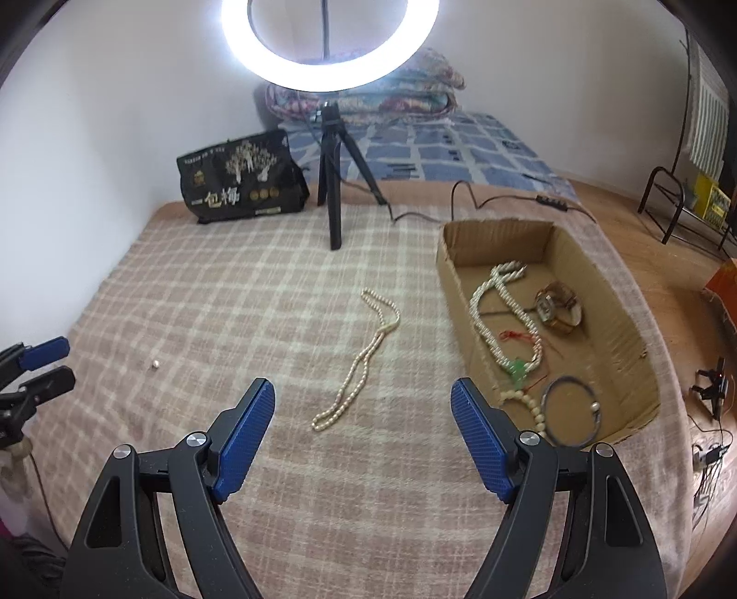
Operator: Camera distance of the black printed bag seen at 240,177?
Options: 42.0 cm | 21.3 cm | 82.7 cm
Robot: 42.0 cm
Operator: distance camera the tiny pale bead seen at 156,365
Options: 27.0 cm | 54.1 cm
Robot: 27.0 cm
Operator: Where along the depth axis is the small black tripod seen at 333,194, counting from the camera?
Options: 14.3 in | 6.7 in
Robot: 14.3 in
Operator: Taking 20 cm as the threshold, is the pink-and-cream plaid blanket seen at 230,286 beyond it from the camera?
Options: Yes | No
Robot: Yes
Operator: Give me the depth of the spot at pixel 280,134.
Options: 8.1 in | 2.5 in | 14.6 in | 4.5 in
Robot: 14.6 in
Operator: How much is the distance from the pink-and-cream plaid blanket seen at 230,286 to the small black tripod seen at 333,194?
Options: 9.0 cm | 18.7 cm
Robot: 18.7 cm
